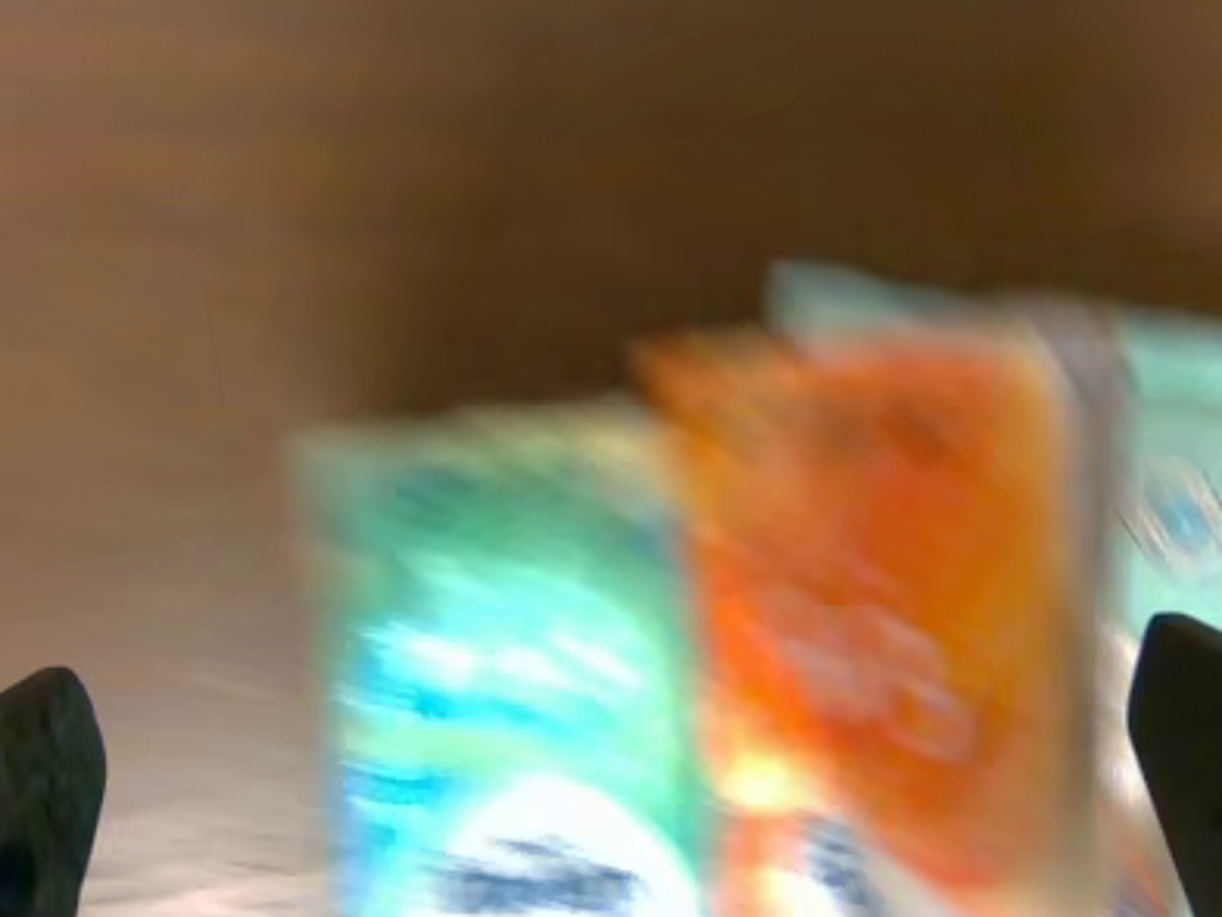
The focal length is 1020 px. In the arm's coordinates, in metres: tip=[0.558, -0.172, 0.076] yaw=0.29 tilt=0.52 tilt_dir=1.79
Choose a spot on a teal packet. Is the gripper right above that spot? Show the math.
Teal packet: at (503, 681)
Going straight down, the gripper lands at: (572, 638)
Offset right in the image ≈ -0.010 m
Offset up in the image ≈ -0.006 m
Image right, in the arm's axes = (cos(yaw), sin(yaw)) = (cos(0.29), sin(0.29)) = (0.958, 0.286)
Image up, in the arm's axes = (-sin(yaw), cos(yaw)) = (-0.286, 0.958)
Move = offset right * image right + offset up * image up = -0.010 * (0.958, 0.286) + (-0.006) * (-0.286, 0.958) = (-0.008, -0.009) m
New position = tip + move = (0.558, -0.172) + (-0.008, -0.009) = (0.550, -0.181) m
Distance to move = sqrt((-0.008)^2 + (-0.009)^2) = 0.012 m
Lined up (within 0.02 m)? 0.012 < 0.02, so yes
